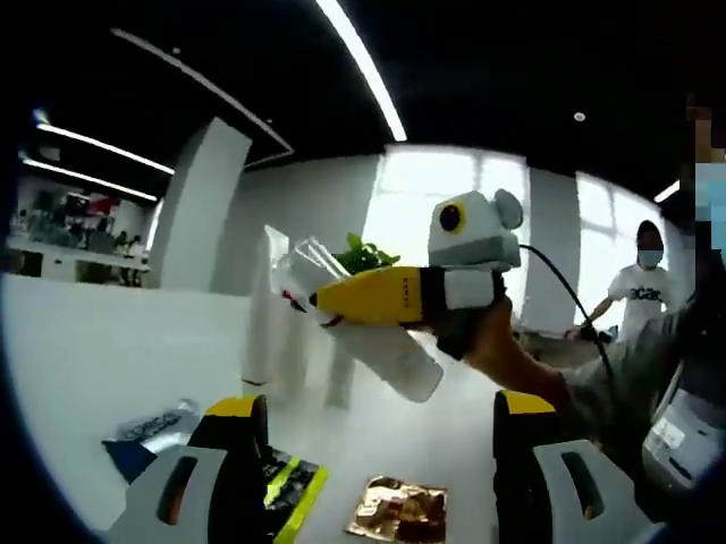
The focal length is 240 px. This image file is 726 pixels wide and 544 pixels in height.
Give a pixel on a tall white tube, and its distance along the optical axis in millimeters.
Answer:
(263,333), 210 millimeters

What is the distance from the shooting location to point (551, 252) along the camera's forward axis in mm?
1999

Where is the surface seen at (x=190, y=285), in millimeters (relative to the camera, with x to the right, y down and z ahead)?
(-2135, -11, 2184)

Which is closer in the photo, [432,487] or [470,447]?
[432,487]

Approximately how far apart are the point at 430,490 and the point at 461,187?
2754 millimetres

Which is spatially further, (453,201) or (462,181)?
(462,181)

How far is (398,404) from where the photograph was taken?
30.5 centimetres

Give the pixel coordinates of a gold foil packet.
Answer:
[397, 509]

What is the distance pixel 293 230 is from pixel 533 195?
9.687ft

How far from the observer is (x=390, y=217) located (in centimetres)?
261.9

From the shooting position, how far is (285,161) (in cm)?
319.7

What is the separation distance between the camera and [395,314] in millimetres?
106

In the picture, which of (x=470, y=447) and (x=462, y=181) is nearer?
(x=470, y=447)

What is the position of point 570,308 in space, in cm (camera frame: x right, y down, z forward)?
(199.4, 23.4, 187.3)

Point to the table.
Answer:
(114, 353)

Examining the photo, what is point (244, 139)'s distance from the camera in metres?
2.455

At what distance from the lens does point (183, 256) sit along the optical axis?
204.7cm

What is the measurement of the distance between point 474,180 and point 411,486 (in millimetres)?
2822

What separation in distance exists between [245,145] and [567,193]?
4075 millimetres

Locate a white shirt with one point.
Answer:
[641,289]

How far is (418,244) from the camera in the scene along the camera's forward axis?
2504 millimetres
